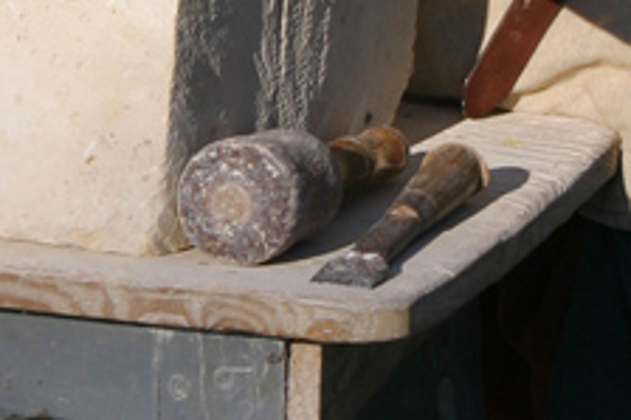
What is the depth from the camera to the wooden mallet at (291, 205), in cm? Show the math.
Edges: (177, 205), (406, 164)
Actual size across the view ≈ 14.2 cm
Size in the image = √((406 − 177)² + (205 − 164)²) = 233 px
Focal length ≈ 4390 px
Depth = focal length × actual size / size in the image = 4390 × 14.2 / 233 = 267.5 cm
